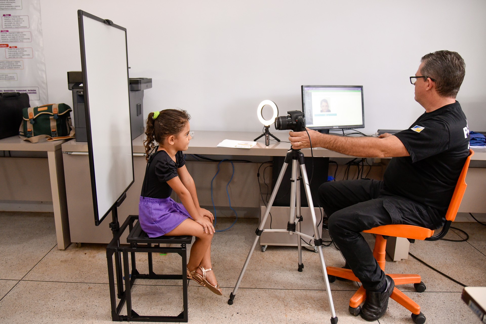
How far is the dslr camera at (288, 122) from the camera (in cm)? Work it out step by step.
Opposite edges: (274, 121), (305, 120)
True size ≈ 15.2 cm
Size in pixels = √((305 - 274)² + (121 - 120)²) = 31 px
Focal length ≈ 350 px
Distance = focal length · true size / size in pixels = 350 · 15.2 / 31 = 171.6 cm
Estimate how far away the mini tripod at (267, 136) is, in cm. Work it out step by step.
Opposite edges: (264, 128), (280, 141)
True size ≈ 13.7 cm
Size in pixels = √((280 - 264)² + (141 - 128)²) = 21 px
Distance = focal length · true size / size in pixels = 350 · 13.7 / 21 = 228.3 cm
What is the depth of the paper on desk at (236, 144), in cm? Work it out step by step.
Opposite edges: (219, 142), (254, 145)
True size ≈ 23.1 cm
Size in pixels = √((254 - 219)² + (145 - 142)²) = 35 px
Distance = focal length · true size / size in pixels = 350 · 23.1 / 35 = 231.0 cm
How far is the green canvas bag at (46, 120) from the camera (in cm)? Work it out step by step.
Opposite edges: (19, 133), (73, 127)
True size ≈ 38.0 cm
Size in pixels = √((73 - 19)² + (133 - 127)²) = 54 px
Distance = focal length · true size / size in pixels = 350 · 38.0 / 54 = 246.3 cm
